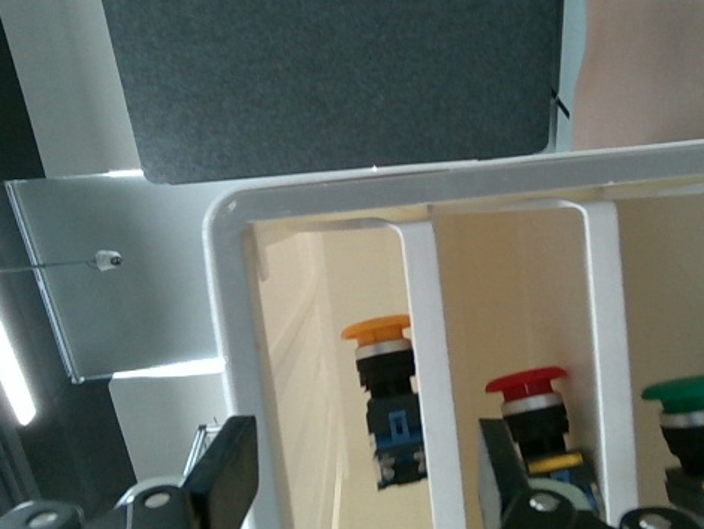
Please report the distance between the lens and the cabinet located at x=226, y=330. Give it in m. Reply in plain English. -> From the viewpoint of this photo, the cabinet located at x=226, y=330 is 0.198 metres away.
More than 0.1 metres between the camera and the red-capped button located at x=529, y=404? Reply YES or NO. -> YES
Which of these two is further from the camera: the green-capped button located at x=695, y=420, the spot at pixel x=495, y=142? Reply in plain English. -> As for the green-capped button located at x=695, y=420 and the spot at pixel x=495, y=142, the farther away is the spot at pixel x=495, y=142.
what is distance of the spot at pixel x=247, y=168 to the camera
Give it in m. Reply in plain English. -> Judging by eye, the spot at pixel x=247, y=168 is 2.713 metres from the camera.
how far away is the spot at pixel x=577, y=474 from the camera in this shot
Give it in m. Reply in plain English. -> Seen from the camera, the spot at pixel x=577, y=474 lies at a depth of 0.239 metres.
